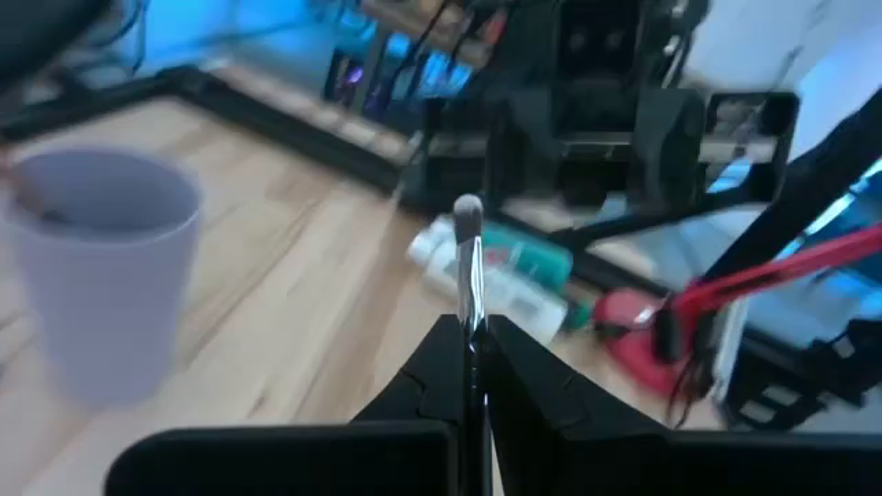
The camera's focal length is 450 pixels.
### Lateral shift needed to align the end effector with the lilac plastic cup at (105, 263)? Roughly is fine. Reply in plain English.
The left/right gap between the gripper fingers and the lilac plastic cup at (105, 263) measures 15 centimetres left.

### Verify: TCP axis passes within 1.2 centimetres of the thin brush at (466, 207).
no

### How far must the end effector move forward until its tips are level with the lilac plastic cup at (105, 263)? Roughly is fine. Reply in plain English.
Only counting the approach direction, the lilac plastic cup at (105, 263) is forward of the fingertip plane by 8 centimetres.

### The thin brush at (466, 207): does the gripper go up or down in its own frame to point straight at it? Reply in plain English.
For pointing at the thin brush at (466, 207), the required vertical shift in the gripper's own frame is up.

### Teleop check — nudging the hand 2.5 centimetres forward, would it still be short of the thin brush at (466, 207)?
no

